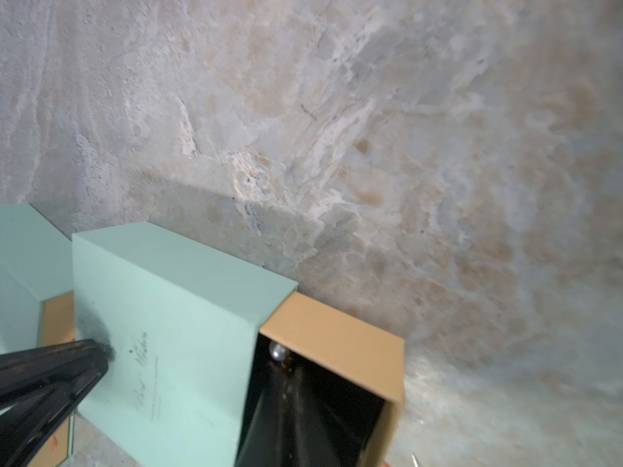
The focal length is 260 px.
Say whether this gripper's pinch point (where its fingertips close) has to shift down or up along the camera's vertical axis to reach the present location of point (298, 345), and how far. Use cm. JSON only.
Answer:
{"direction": "up", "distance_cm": 2.0}

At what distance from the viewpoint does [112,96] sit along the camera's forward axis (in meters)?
0.129

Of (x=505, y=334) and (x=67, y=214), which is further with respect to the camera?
(x=67, y=214)

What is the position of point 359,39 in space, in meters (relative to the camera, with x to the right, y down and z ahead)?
(0.016, -0.061, 0.090)

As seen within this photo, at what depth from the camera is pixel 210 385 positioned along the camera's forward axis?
0.091 m

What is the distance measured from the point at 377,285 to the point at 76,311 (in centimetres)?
13.4

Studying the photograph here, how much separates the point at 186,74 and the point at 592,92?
0.139 metres

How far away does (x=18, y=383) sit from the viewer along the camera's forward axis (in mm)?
86

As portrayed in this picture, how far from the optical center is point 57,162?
0.153 metres

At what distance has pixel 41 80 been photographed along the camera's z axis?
0.475 feet

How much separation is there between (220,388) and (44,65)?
197 mm

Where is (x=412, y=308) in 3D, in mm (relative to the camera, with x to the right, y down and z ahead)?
(37, 26, 100)

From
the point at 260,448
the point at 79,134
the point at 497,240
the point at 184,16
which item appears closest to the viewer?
the point at 260,448

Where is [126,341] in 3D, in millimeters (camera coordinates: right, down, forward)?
(-78, 42, 104)

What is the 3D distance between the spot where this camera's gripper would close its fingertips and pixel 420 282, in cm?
5.7

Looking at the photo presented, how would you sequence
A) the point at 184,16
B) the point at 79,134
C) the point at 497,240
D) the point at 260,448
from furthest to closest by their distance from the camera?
the point at 79,134, the point at 184,16, the point at 497,240, the point at 260,448

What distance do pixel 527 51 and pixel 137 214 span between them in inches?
6.74

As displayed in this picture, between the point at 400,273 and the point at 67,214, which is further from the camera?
the point at 67,214

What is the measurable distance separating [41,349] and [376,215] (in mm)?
140

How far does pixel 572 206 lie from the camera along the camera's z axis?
0.266 feet

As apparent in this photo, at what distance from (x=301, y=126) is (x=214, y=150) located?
1.67 inches

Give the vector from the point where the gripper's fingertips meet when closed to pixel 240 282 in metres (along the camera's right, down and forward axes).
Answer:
(-0.021, -0.033, 0.006)

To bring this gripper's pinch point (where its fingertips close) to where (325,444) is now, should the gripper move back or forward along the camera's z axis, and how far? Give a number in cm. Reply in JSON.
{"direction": "back", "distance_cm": 3.3}

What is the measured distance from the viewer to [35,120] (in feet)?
0.501

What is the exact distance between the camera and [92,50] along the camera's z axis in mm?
128

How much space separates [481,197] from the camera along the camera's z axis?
0.088 meters

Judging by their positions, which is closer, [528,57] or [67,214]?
[528,57]
